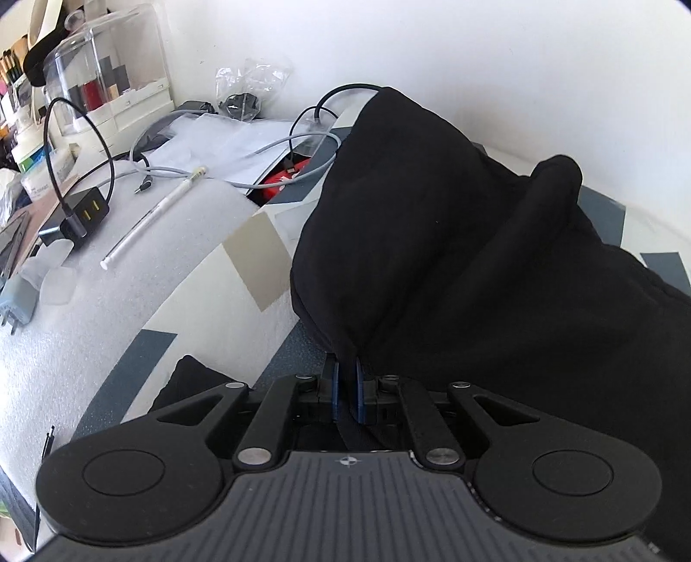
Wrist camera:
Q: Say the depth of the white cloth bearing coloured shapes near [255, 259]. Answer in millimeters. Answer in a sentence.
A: The white cloth bearing coloured shapes near [255, 259] lies at roughly 236 mm from the camera.
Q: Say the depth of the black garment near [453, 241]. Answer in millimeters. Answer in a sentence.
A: The black garment near [453, 241] lies at roughly 202 mm from the camera.
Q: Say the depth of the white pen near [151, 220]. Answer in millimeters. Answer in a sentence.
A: The white pen near [151, 220] lies at roughly 231 mm from the camera.
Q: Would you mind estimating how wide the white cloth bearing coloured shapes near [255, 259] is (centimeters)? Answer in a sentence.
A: The white cloth bearing coloured shapes near [255, 259] has a width of 4 cm.
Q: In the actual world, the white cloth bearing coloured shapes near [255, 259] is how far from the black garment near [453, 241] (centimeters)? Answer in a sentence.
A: The vector from the white cloth bearing coloured shapes near [255, 259] to the black garment near [453, 241] has a length of 14 cm.
